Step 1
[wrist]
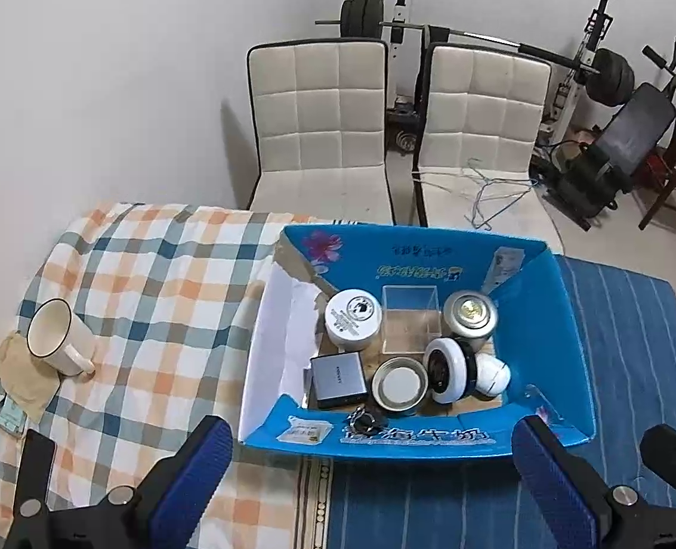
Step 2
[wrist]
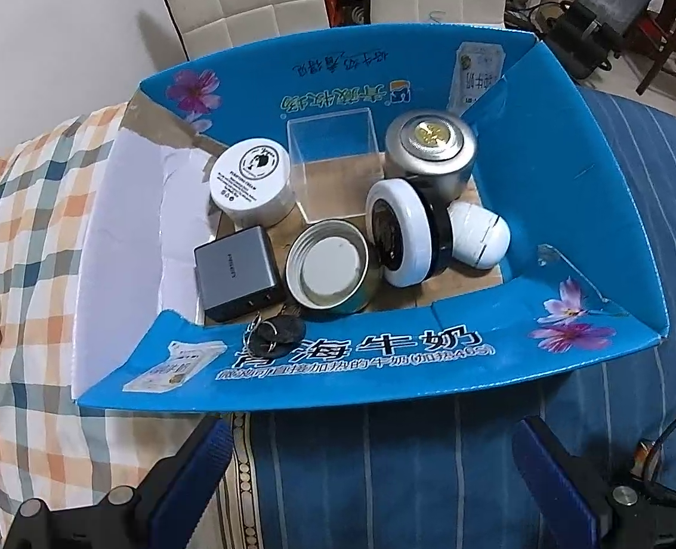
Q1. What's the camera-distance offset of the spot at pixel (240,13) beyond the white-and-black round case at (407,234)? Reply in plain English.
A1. Something like 540 mm.

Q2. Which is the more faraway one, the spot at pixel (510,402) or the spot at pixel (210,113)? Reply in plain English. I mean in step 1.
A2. The spot at pixel (210,113), I'd say.

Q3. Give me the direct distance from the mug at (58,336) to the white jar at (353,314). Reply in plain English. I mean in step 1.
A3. Looks like 432 mm.

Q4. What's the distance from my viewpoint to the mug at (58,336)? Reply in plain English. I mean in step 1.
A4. I'd say 415 mm.

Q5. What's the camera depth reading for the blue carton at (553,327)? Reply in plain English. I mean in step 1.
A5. Around 357 mm.

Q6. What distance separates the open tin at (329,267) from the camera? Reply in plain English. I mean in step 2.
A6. About 252 mm.

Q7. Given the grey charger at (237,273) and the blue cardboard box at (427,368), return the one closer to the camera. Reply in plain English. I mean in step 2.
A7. The blue cardboard box is in front.

